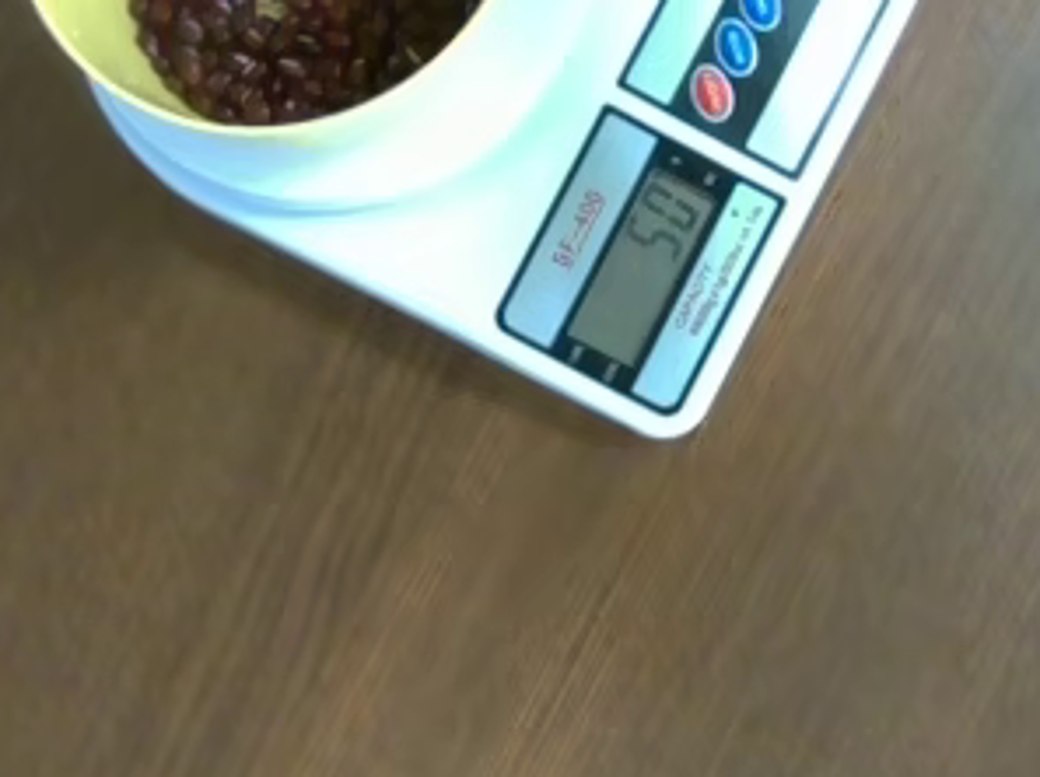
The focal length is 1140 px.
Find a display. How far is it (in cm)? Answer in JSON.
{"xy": [660, 236], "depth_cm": 30.7}
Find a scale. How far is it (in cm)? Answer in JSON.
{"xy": [590, 253], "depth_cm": 30.6}
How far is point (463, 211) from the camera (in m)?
0.306
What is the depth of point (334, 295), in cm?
33.1
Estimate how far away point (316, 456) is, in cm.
32.7
